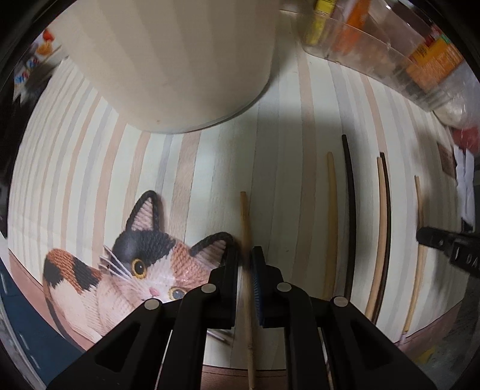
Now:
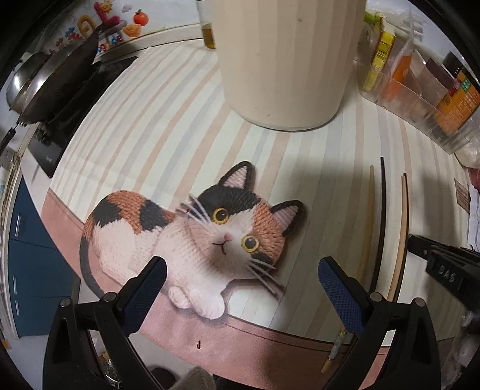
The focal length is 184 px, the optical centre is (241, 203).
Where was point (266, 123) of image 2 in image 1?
[163, 129]
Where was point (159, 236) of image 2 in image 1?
[97, 295]
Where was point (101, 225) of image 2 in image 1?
[53, 286]
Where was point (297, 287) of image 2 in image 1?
[247, 331]
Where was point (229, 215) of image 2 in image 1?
[146, 267]
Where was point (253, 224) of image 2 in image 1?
[174, 274]
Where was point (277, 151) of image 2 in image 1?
[185, 165]
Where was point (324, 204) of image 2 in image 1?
[262, 228]
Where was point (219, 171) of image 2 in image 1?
[124, 210]
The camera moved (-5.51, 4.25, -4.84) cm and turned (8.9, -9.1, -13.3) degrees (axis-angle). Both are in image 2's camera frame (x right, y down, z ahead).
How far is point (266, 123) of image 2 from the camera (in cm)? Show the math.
In image 1: (163, 129)
Lens distortion: too large to triangulate
Depth ~ 19.0 cm
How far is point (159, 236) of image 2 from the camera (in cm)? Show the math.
In image 1: (97, 295)
Lens distortion: too large to triangulate
Depth ~ 18.0 cm
